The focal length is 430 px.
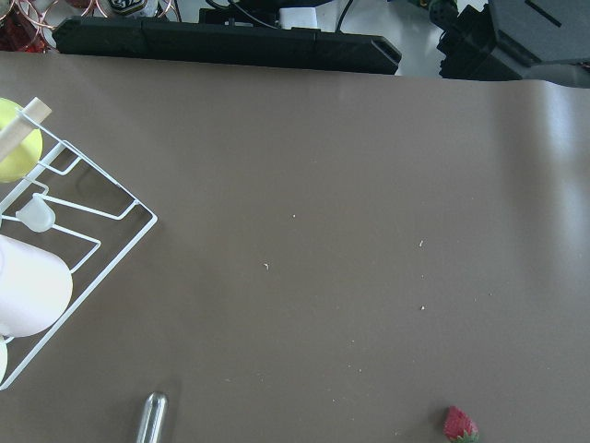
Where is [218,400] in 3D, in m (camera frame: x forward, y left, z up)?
(0.438, 0.078, -0.180)

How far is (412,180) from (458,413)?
0.254m

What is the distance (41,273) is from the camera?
1.100 ft

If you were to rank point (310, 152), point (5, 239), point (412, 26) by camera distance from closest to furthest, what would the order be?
point (5, 239), point (310, 152), point (412, 26)

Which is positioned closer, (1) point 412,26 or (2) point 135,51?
(2) point 135,51

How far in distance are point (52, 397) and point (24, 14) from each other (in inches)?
17.56

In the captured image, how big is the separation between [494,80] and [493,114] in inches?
2.47

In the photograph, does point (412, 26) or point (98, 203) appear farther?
point (412, 26)

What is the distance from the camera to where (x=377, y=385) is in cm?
45.4

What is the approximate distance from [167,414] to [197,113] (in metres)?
0.322

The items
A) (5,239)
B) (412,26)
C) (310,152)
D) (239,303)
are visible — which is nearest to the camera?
(5,239)

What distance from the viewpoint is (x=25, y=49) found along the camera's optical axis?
528mm

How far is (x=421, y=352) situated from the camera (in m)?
0.464

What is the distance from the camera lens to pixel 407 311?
47.0cm

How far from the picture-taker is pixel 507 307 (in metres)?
0.480

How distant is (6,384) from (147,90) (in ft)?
1.105

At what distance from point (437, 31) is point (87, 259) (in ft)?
1.888

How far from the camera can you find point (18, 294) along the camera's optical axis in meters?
0.317

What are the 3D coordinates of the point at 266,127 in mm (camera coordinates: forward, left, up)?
(491, 33, 110)

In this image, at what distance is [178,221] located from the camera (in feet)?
1.525

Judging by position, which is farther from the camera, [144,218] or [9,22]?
[9,22]

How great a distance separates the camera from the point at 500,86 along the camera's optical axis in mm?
524

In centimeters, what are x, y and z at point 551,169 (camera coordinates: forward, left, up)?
(51.3, -30.7, 6.5)
